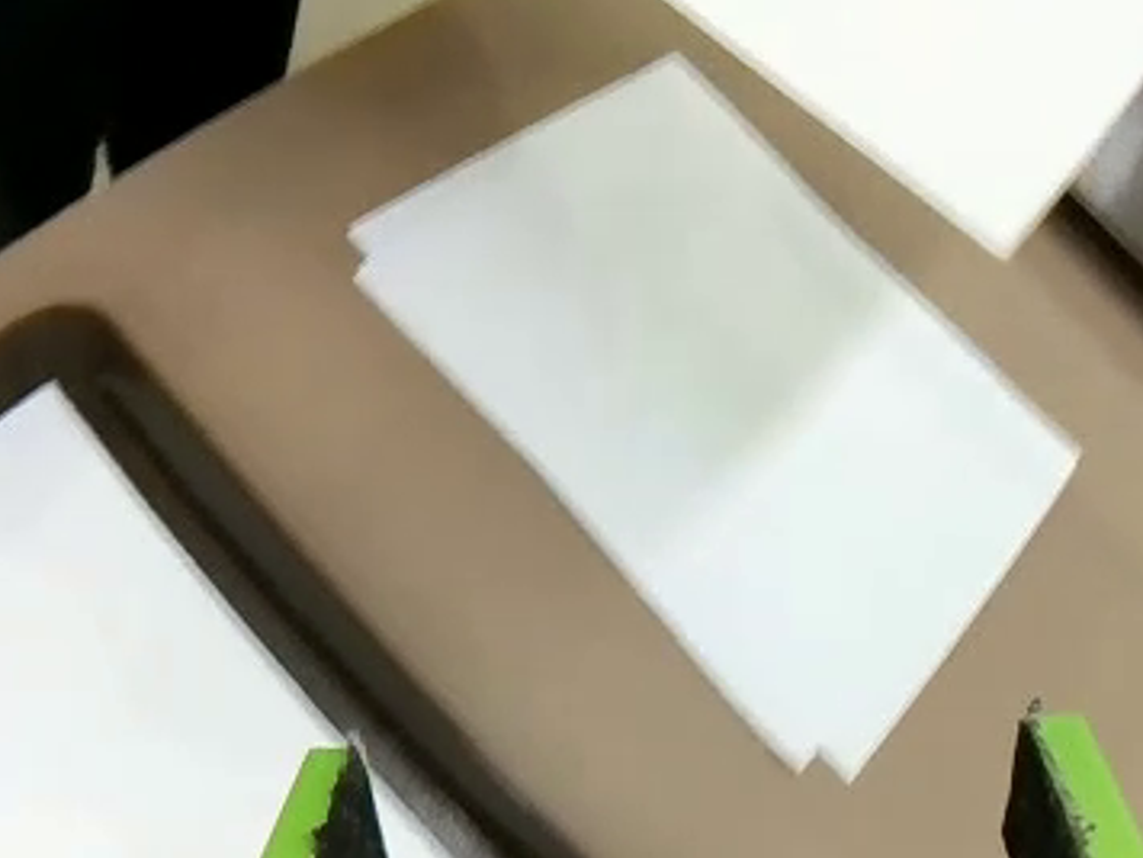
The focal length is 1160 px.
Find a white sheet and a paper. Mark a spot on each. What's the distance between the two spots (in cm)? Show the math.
White sheet: pixel (804, 464), depth ≈ 51.6 cm
Paper: pixel (945, 4), depth ≈ 35.8 cm
Difference in the image plane ≈ 15.8 cm
Depth difference = 51.6 - 35.8 = 15.8 cm
Straight-line distance = √(difference in the image plane² + depth difference²) = √(15.8² + 15.8²) = 22.3 cm
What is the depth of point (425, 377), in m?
0.47
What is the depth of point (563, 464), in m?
0.48
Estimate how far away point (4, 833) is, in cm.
34.7
